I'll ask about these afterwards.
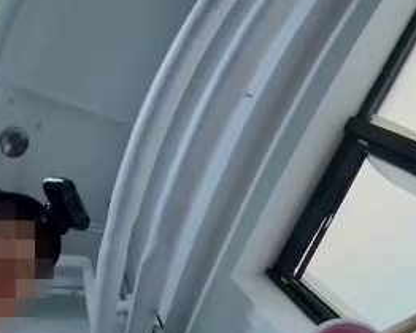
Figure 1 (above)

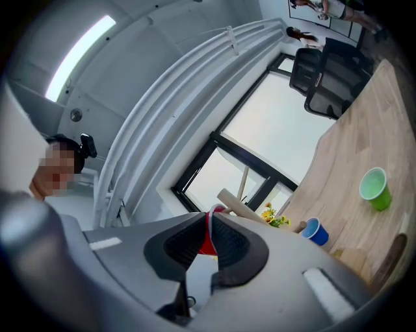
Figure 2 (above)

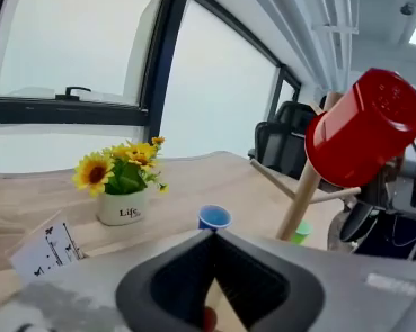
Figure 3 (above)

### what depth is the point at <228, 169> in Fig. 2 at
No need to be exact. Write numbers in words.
one hundred sixteen centimetres

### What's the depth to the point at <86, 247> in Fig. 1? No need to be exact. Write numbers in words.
two hundred ten centimetres

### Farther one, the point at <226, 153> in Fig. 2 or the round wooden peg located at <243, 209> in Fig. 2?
the point at <226, 153> in Fig. 2

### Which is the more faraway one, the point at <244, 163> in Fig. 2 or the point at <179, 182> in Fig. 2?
the point at <179, 182> in Fig. 2

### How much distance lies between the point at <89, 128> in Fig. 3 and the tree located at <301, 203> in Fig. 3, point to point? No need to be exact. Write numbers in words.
ninety-five centimetres

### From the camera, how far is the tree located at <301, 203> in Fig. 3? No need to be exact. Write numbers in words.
eighteen centimetres

